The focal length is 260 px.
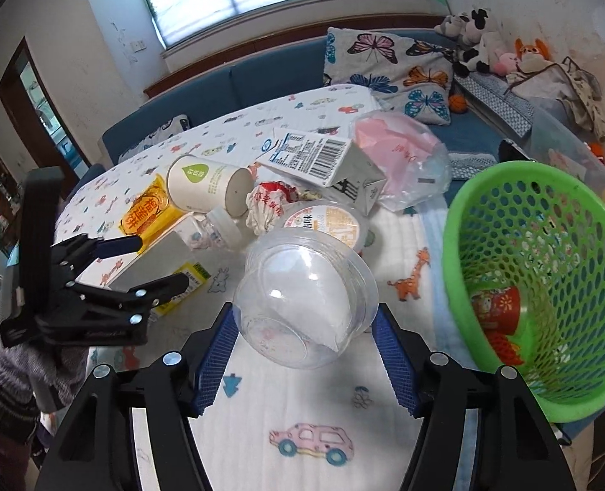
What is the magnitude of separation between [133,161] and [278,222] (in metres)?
0.608

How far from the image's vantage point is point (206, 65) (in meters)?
1.229

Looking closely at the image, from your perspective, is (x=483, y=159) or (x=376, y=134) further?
(x=483, y=159)

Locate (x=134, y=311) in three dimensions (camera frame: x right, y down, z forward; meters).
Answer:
(-0.108, 0.043, 0.137)

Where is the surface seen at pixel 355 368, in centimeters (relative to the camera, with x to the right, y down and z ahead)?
(3.4, 8.0, 15.1)

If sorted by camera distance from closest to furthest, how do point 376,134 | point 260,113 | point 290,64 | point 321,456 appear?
point 321,456
point 376,134
point 260,113
point 290,64

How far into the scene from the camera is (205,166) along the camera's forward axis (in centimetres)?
24.6

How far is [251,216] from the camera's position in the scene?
0.219 meters

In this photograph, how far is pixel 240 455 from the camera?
0.416ft

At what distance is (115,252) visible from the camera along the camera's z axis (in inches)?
8.40

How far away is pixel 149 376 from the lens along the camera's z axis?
0.060 metres

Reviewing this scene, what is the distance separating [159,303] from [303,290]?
0.123 metres

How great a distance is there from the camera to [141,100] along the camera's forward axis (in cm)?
129.3

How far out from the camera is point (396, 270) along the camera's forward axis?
18.7cm

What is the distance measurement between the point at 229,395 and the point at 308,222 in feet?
0.468

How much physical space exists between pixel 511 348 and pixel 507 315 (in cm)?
4.9

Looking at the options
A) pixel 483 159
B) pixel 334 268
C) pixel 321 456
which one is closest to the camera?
pixel 334 268

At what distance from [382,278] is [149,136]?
155.7cm

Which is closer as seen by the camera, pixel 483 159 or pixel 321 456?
pixel 321 456

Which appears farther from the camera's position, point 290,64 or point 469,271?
point 290,64

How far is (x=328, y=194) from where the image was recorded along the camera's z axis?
0.191 m

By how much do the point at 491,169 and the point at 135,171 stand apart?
26.15 inches

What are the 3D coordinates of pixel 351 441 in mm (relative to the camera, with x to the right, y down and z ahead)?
(29, 119, 121)
